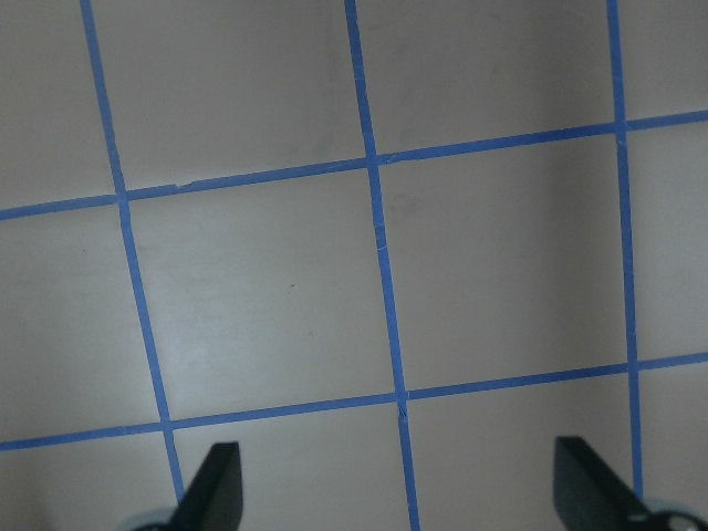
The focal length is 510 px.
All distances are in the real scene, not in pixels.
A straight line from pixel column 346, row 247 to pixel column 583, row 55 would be 11 inches long.
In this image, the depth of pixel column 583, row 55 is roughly 19 inches.
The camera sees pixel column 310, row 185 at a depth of 20 inches.
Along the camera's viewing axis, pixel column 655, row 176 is 19 inches out.
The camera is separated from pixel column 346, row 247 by 20 inches.
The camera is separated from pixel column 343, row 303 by 20 inches.
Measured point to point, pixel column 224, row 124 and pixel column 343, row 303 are 8 inches apart.
